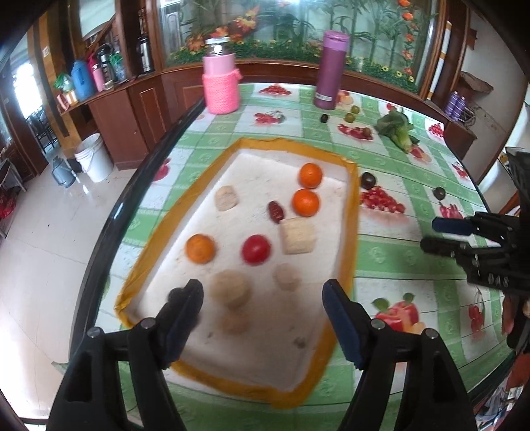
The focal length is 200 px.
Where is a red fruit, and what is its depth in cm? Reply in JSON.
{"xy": [256, 247], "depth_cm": 20.1}
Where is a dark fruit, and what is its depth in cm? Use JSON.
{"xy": [368, 180], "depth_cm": 27.2}
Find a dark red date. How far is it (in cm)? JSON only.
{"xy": [277, 214], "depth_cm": 24.0}
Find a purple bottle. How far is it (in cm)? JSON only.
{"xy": [335, 66], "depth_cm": 34.4}
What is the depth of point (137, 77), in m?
0.900
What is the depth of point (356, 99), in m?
0.474
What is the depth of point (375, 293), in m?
0.198
